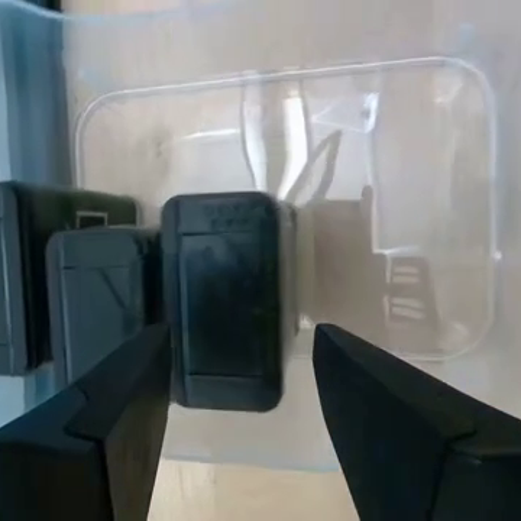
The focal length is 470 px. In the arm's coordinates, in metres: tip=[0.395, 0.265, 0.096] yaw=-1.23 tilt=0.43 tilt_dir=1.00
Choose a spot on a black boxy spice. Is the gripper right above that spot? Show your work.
Black boxy spice: pixel (226, 295)
Where the gripper would land: (251, 342)
Offset right in the image ≈ -0.005 m
Offset up in the image ≈ 0.011 m
Image right, in the arm's axes = (cos(yaw), sin(yaw)) = (cos(-1.23), sin(-1.23)) = (0.334, -0.942)
Image up, in the arm's axes = (-sin(yaw), cos(yaw)) = (0.942, 0.334)
Move = offset right × image right + offset up × image up = -0.005 × (0.334, -0.942) + 0.011 × (0.942, 0.334) = (0.009, 0.008) m
New position = tip + move = (0.395, 0.265) + (0.009, 0.008) = (0.404, 0.273) m
Length of the move = √(0.009² + 0.008²) = 0.012 m
Lined up (within 0.02 m)? 0.012 < 0.02, so yes
